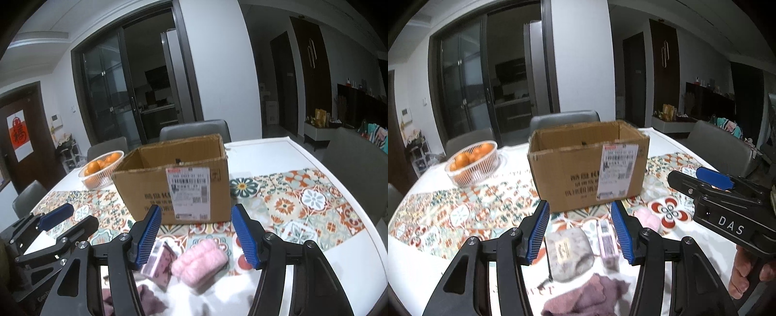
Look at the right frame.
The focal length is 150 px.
How much distance separates the camera from the patterned floral cloth at column 461, row 209? Roughly is fine. Tell me briefly.
Somewhere near 32 centimeters.
How far is pixel column 600, row 279 from where the picture was taken? Roughly is fine. Tell me briefly.
18 centimeters, roughly.
Which is nearer to the camera, would you say: the paper label at column 566, row 253 or the white ribbed basket at column 473, row 165? Tell me briefly.
The paper label, by the look of it.
Judging from the image, how far is the narrow pink packet at column 607, row 241 from the white ribbed basket at column 473, row 165? Roughly is fine. Answer in a sentence.
My estimate is 45 centimeters.
